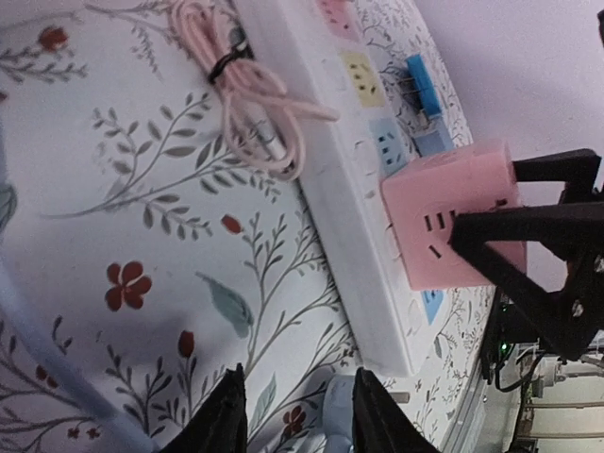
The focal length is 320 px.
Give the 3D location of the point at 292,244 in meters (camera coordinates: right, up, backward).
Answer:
(-0.003, -0.010, -0.146)

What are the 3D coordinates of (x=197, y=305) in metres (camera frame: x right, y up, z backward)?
(-0.036, -0.030, -0.109)

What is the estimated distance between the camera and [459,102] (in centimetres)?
46.7

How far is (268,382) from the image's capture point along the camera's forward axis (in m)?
0.123

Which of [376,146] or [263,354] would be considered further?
[376,146]

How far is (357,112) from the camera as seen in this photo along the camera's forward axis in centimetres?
14.7

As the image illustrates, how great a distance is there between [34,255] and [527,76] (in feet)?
2.065

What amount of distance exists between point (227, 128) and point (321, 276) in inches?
3.26

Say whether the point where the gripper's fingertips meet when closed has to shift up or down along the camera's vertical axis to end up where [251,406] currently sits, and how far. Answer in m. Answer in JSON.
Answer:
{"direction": "down", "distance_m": 0.023}

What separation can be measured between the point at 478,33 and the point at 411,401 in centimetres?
56.2

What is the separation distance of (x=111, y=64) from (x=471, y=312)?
0.392 meters

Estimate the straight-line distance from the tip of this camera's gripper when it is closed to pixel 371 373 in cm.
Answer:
2.3

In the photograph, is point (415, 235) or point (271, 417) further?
point (415, 235)

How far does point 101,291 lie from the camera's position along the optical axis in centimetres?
8.6

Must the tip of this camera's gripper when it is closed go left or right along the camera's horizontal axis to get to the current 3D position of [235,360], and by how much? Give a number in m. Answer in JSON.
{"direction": "left", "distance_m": 0.025}

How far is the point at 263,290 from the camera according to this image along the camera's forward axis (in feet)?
0.429

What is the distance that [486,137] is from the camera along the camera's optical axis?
1.638 ft

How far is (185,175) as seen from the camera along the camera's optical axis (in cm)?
11.4

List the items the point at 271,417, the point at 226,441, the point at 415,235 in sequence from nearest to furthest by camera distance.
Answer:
the point at 226,441 < the point at 271,417 < the point at 415,235

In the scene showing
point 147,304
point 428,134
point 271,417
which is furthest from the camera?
point 428,134

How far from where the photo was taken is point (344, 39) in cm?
15.6

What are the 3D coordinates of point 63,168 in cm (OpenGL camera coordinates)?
(-7.4, 1.7, -8.2)

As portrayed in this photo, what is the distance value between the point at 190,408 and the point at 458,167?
13.9 centimetres

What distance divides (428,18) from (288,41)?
0.511 metres

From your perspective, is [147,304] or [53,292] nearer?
[53,292]

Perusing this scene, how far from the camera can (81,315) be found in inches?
3.13

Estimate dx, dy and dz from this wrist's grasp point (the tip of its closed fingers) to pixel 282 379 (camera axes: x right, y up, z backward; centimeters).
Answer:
(-0.8, -1.7, -3.5)
